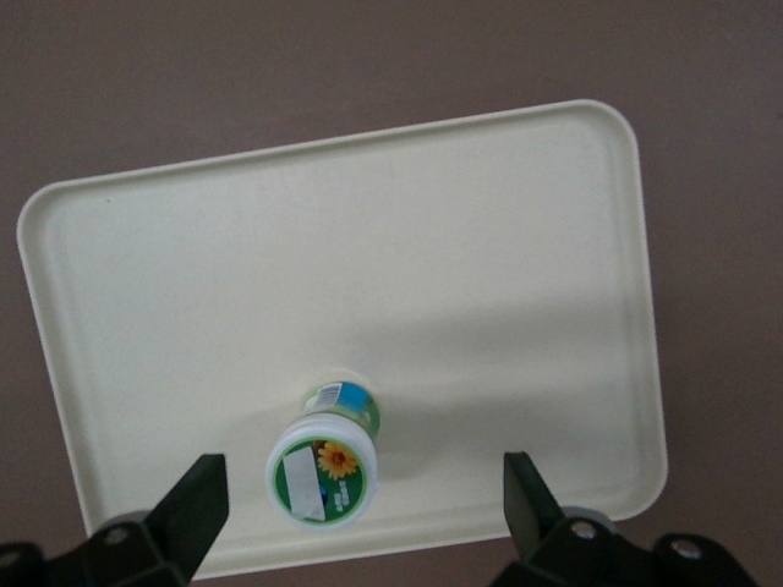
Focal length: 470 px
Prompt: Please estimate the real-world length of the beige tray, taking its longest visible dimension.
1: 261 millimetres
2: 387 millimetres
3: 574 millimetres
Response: 2

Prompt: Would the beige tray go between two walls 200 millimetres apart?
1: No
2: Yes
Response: 1

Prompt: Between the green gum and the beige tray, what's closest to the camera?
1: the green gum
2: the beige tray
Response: 1

